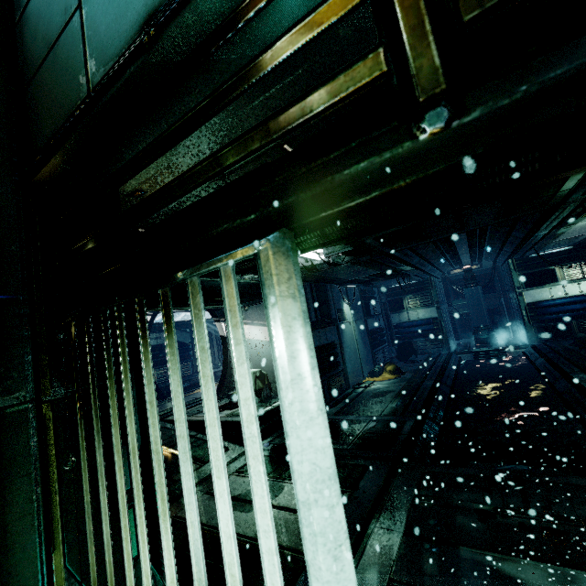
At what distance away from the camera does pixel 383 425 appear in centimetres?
724

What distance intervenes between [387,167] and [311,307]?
10141 millimetres

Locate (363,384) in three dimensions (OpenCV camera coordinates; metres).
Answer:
(2.91, 3.78, 12.16)

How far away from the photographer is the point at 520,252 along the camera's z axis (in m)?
13.0

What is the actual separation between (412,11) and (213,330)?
19138 mm

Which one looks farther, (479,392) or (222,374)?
(479,392)

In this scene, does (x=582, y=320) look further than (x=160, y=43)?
Yes

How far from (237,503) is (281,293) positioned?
5.52 meters

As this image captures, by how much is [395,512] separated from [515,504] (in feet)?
4.98

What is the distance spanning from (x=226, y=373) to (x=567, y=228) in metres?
12.0

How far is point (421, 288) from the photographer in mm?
17312

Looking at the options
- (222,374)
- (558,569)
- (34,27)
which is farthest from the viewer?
(222,374)

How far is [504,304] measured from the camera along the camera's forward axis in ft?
59.5

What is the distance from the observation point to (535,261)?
1466cm

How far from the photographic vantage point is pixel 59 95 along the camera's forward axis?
50.7 inches

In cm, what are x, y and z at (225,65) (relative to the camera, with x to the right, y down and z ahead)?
(-23, -79, 102)

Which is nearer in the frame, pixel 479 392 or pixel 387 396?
pixel 387 396

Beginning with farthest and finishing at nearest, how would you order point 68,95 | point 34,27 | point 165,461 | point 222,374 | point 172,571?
point 222,374 > point 165,461 > point 34,27 > point 68,95 > point 172,571

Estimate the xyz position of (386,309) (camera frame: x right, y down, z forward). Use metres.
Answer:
(5.73, 0.98, 17.89)

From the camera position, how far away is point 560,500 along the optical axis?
3717 millimetres

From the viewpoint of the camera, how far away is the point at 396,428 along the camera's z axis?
22.7 ft

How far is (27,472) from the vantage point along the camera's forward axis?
1.27 metres

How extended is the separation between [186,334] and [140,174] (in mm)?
15457
